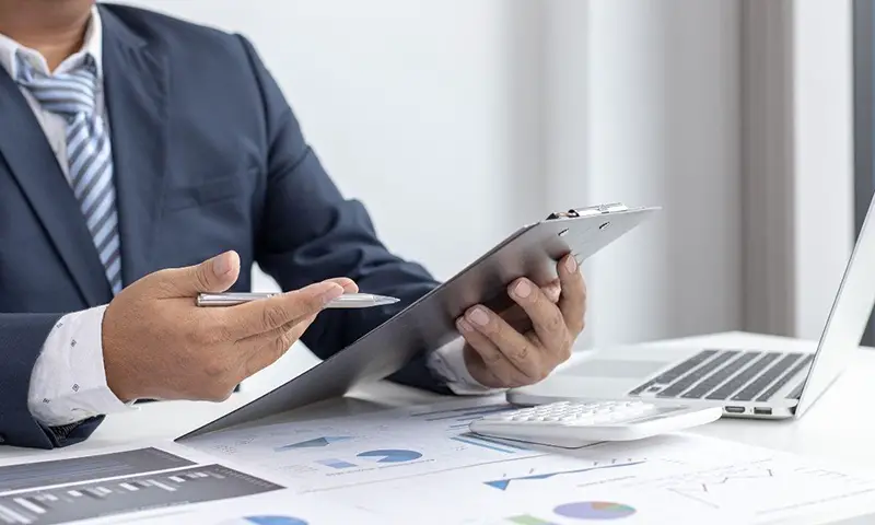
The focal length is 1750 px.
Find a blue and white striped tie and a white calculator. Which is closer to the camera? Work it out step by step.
Blue and white striped tie: pixel (84, 153), depth ≈ 150.7 cm
White calculator: pixel (592, 422), depth ≈ 113.0 cm
Comparison: 113.0 < 150.7
Answer: white calculator
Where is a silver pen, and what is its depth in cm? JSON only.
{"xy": [335, 303], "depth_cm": 111.4}
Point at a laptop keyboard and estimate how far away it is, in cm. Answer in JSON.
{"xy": [727, 376], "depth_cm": 137.8}
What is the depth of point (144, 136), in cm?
157.6
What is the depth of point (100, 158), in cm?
152.2
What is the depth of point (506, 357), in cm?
132.2
